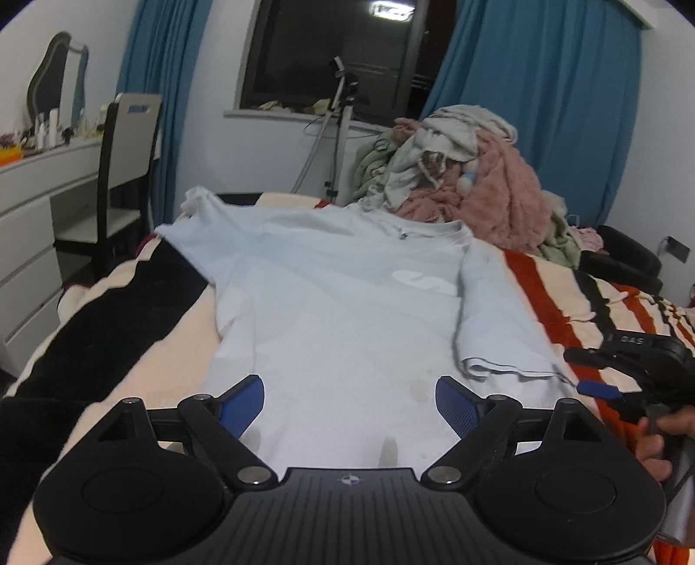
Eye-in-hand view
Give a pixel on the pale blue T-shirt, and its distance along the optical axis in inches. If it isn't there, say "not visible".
(339,304), 14 inches
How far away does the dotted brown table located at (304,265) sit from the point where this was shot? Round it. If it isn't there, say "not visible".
not visible
